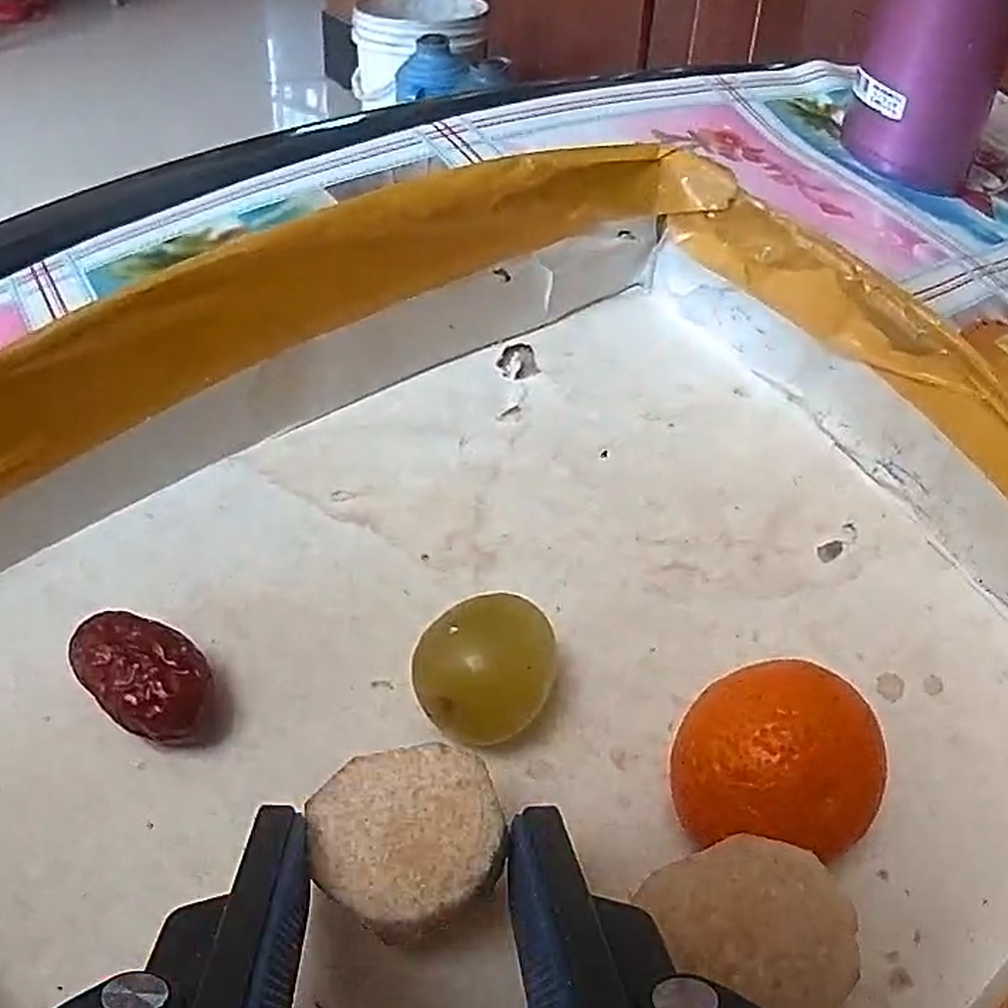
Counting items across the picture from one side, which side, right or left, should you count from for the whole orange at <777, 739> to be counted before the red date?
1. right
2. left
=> 1.
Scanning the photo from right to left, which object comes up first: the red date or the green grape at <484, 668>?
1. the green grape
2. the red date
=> 1.
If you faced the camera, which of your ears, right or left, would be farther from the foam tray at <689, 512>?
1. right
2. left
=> 1.
